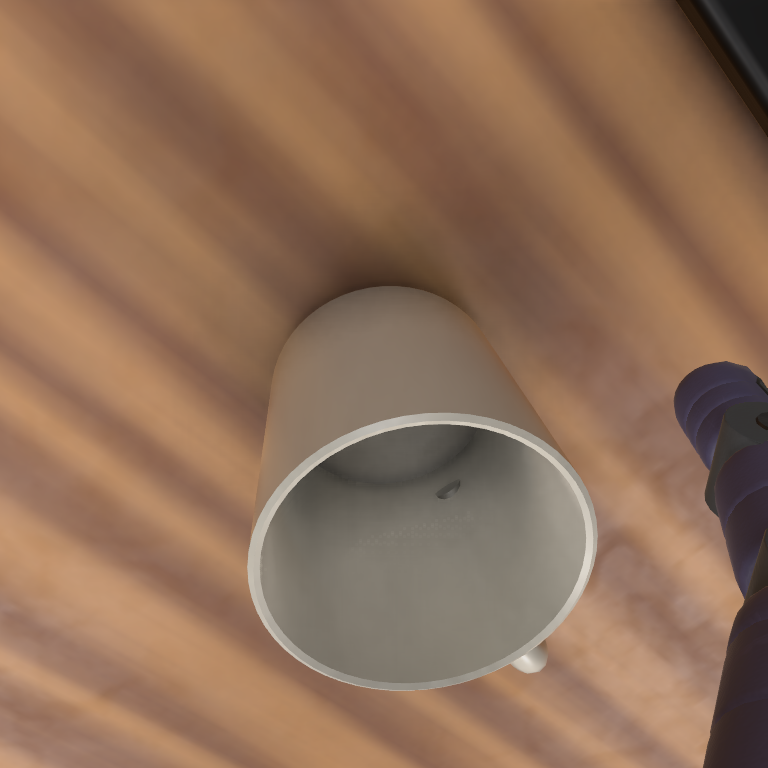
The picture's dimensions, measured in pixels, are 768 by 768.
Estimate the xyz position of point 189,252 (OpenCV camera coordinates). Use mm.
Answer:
(-65, -44, 245)

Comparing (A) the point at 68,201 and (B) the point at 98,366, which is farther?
(B) the point at 98,366

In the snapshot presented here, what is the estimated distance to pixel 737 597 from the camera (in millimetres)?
347

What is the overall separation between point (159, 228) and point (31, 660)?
204mm

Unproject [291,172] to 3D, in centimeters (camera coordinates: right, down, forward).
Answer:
(-3.0, -6.8, 23.7)

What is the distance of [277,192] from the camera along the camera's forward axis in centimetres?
24.0

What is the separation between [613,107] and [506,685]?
0.870 ft

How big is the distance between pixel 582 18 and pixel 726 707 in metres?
0.211

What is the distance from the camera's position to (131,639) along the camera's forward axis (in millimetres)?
319

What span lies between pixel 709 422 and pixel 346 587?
139mm

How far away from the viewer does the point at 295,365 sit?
0.227 m

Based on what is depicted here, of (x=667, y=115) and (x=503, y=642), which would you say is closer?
(x=503, y=642)

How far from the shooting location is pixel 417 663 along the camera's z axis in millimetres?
212

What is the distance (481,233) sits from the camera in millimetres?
253

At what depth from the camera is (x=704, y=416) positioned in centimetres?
12.9

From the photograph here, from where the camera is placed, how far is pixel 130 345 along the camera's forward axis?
0.258 meters

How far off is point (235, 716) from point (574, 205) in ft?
0.900

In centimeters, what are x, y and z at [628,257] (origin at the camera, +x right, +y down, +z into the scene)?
(8.8, -4.5, 26.3)

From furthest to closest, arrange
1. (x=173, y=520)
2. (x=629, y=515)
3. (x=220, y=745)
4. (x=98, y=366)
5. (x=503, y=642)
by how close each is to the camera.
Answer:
1. (x=220, y=745)
2. (x=629, y=515)
3. (x=173, y=520)
4. (x=98, y=366)
5. (x=503, y=642)

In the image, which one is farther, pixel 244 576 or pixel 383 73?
pixel 244 576

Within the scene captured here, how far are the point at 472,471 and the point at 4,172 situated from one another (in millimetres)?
185

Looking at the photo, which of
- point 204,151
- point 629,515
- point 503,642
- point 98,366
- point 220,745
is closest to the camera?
point 503,642

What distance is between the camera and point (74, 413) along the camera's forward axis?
268 millimetres
